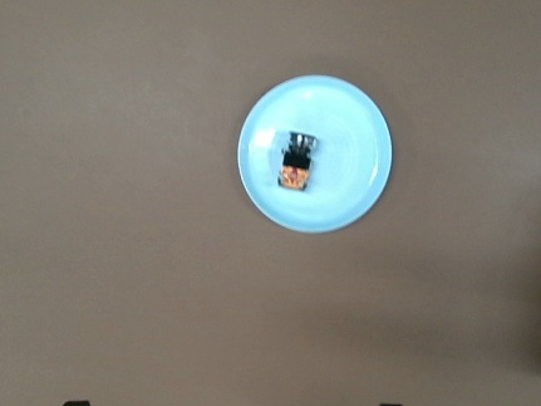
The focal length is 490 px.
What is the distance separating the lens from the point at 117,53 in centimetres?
62.8

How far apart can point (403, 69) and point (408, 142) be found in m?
0.088

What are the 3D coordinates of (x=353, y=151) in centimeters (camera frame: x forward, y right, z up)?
(60.8, 10.2, 6.2)

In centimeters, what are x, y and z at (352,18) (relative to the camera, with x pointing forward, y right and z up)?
(60.8, 9.8, 22.1)

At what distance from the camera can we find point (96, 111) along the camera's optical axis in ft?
2.077

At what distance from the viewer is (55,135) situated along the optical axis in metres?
0.638

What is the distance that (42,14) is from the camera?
63.1 centimetres

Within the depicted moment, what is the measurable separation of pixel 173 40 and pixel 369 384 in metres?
0.509

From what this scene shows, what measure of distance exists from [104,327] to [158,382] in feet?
0.348

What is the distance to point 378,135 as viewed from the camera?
600 mm

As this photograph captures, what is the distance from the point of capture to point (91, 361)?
2.139 ft

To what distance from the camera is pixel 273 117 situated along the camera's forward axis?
2.005 feet

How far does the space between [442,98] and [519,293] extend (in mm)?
264

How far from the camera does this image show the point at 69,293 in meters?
0.649

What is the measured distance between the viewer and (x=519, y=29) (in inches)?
23.51

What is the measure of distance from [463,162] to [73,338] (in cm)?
56.4

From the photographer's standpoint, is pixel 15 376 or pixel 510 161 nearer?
pixel 510 161

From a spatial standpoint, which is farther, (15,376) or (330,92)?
(15,376)

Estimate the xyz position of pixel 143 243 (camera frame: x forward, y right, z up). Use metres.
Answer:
(0.639, -0.168, -0.054)

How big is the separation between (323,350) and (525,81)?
0.416 metres
